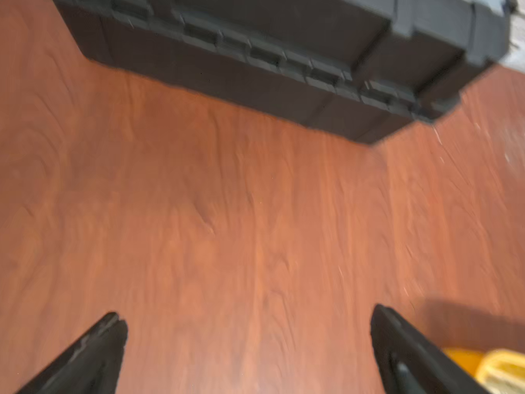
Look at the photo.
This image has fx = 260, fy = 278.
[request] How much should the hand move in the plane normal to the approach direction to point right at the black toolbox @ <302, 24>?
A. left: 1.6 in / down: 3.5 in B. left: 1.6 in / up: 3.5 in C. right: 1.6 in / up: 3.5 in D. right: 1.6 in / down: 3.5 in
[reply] C
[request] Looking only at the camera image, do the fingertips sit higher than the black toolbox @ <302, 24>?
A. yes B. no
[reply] B
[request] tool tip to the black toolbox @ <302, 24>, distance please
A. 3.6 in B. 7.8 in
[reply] B
